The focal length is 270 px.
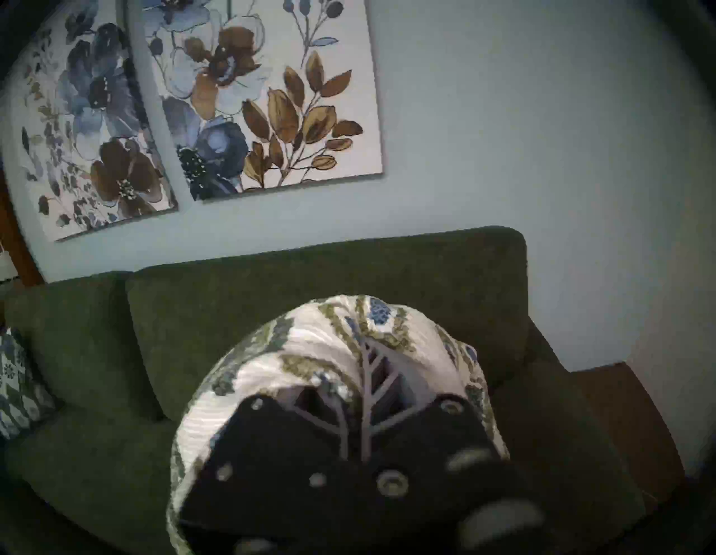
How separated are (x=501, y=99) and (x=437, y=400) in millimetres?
870

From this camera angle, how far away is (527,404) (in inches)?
16.80

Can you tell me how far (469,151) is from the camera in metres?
0.748

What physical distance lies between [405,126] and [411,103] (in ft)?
0.204

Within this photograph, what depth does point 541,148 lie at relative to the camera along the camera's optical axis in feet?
2.370

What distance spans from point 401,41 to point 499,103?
0.311 meters

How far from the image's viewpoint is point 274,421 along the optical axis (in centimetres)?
7.2

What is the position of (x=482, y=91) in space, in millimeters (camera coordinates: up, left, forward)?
(495, -349, 662)

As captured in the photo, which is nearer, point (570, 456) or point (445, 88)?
point (570, 456)

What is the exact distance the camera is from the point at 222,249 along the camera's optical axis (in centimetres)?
96.1

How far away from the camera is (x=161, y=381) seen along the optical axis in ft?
2.218

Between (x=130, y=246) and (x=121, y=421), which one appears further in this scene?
(x=130, y=246)

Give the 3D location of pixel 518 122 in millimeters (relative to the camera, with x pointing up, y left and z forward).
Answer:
(432, -467, 693)

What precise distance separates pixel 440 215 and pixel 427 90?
362 mm

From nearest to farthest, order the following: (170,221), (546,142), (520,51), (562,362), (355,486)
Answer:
(355,486) < (520,51) < (546,142) < (170,221) < (562,362)

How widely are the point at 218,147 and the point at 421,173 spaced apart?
1.975 ft

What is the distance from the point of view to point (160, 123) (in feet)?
2.376

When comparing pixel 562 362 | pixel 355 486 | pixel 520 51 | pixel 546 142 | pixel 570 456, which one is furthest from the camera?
pixel 562 362

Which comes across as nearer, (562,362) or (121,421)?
(121,421)

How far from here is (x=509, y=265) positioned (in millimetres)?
541

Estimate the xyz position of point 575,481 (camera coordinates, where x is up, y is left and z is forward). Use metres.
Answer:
(-0.283, -0.305, 0.285)

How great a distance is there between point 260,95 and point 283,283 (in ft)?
1.677

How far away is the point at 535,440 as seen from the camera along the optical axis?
1.224ft
